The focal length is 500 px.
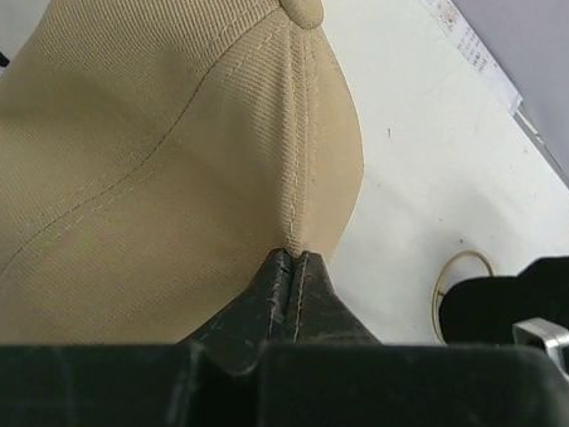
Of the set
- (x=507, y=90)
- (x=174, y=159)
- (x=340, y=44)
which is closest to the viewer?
(x=174, y=159)

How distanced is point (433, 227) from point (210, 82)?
554 mm

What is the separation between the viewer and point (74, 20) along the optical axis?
0.523 ft

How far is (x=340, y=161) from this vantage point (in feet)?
0.536

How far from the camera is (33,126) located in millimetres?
177

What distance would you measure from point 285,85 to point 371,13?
1.580ft

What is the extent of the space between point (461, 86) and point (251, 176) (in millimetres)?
601

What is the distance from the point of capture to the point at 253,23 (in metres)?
0.149

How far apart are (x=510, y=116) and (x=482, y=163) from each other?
10.2cm

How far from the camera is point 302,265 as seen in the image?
12.9 centimetres

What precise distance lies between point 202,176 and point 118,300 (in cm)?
4.7

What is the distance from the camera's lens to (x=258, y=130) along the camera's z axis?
0.479 feet

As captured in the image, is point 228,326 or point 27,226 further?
point 27,226

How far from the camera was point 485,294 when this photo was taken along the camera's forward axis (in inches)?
23.69

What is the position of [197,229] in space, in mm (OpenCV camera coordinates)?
(-28, 5, 163)

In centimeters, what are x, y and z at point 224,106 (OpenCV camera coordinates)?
(-1.8, -3.2, 15.0)

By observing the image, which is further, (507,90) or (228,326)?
(507,90)

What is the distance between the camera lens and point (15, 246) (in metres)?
0.164

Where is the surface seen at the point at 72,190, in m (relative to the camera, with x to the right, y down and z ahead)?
(-0.070, -0.008, 0.169)

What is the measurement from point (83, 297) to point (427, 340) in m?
0.583

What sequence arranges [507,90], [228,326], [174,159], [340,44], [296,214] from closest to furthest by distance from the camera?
[228,326] → [296,214] → [174,159] → [340,44] → [507,90]

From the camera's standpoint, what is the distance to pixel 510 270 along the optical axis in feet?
2.498

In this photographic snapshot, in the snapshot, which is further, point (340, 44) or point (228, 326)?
point (340, 44)
